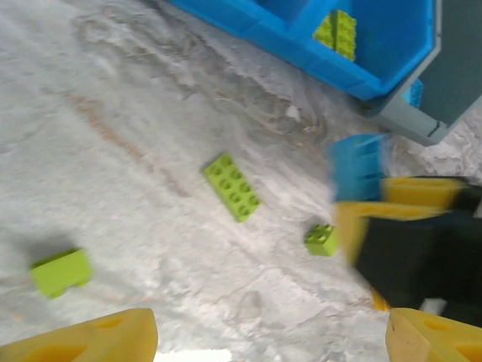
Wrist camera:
(1) Which side of the lime green lego located at (x=237, y=194) needs a block so the small lime-green brick located at (x=321, y=239) can't slide sideways into it, right or left, from the camera's view?
Solution: right
(2) If the small lime-green brick located at (x=321, y=239) should be pushed away from the lime green lego located at (x=237, y=194), do the fingers go on its left or right side in the camera image?
Solution: left
(3) Suppose two copies of the blue bin located at (x=395, y=29) slid sideways at the same speed in opposite directions. Which way, left or right, is the one that exits the photo first going?
Solution: right
